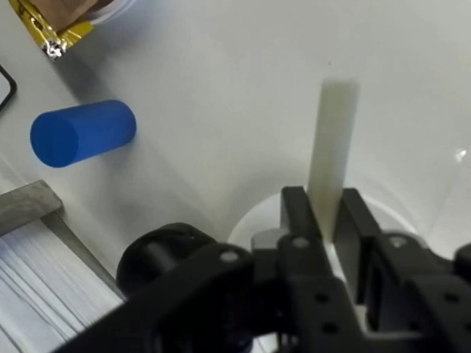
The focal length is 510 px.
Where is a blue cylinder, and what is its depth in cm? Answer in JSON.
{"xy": [79, 132], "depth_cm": 26.2}
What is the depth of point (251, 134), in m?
0.295
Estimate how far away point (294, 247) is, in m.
0.126
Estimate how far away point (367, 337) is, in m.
0.096
